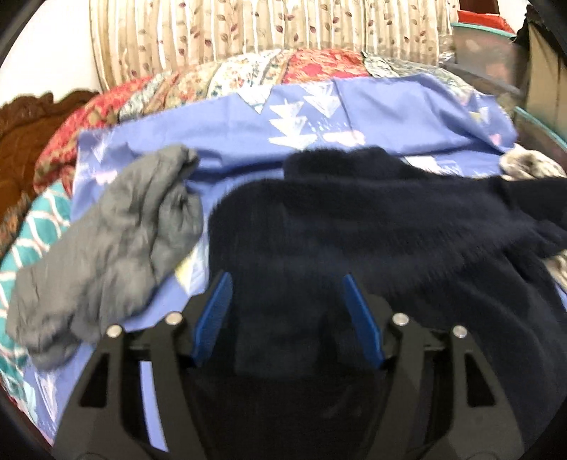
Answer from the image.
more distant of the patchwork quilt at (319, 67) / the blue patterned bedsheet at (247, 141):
patchwork quilt
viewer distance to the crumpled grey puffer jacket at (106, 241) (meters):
0.210
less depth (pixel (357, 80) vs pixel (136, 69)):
pixel (357, 80)
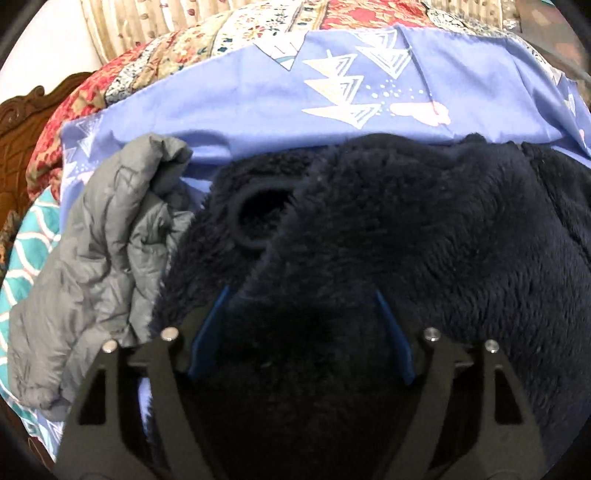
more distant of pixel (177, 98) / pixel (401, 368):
pixel (177, 98)
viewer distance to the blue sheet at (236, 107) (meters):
0.252
